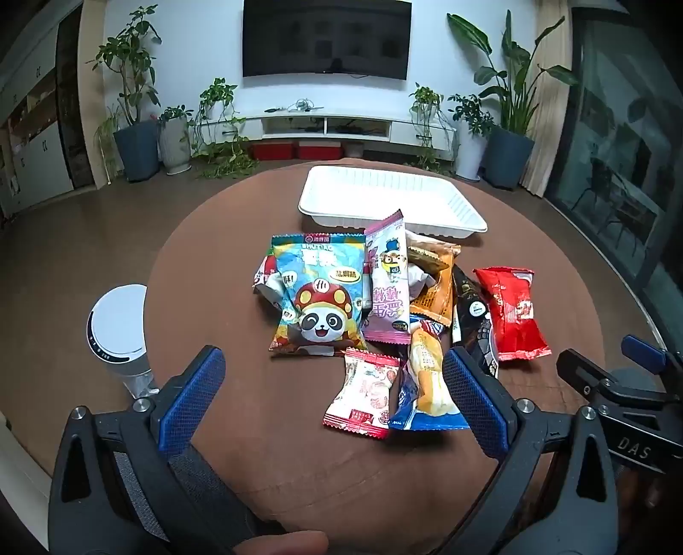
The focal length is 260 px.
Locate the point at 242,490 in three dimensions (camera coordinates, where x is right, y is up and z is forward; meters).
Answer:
(-0.065, -0.158, 0.135)

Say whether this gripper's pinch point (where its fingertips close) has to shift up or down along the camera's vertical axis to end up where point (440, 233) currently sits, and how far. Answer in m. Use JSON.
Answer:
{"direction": "up", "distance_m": 0.093}

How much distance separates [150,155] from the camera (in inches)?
68.12

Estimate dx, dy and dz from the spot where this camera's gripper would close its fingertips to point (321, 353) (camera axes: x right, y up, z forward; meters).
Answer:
(-0.010, -0.038, 0.099)

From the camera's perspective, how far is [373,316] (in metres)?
0.231

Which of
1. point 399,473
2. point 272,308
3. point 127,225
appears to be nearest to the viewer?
point 399,473

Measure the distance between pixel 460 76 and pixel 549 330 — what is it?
7.789 ft

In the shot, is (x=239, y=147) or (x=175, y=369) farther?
(x=239, y=147)

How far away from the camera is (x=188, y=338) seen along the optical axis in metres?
0.236

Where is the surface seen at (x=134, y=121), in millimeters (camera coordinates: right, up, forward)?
(-1800, 1375, 1580)

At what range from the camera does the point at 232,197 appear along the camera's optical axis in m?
0.471

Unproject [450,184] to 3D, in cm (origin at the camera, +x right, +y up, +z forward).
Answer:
(23.9, 17.9, 47.8)

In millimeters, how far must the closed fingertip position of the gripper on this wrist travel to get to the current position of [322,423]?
98

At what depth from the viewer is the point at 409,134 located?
1766 mm

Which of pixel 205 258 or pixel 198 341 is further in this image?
pixel 205 258

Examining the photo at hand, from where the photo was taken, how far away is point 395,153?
2.020 meters

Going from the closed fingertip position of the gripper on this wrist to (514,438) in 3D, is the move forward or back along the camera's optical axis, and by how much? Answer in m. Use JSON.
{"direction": "back", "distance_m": 0.082}

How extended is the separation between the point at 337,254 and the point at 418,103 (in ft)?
6.553

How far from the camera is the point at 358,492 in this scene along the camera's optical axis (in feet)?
0.457

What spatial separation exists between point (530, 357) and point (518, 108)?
2.387m

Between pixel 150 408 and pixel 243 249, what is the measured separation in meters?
0.304

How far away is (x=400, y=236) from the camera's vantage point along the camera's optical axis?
0.247 meters

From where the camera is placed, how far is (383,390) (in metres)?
0.199

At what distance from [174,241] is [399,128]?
189.1 centimetres

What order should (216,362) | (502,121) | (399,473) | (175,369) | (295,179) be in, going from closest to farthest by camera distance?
1. (216,362)
2. (399,473)
3. (175,369)
4. (295,179)
5. (502,121)

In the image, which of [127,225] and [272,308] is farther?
[127,225]

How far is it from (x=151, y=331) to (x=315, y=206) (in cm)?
29.3
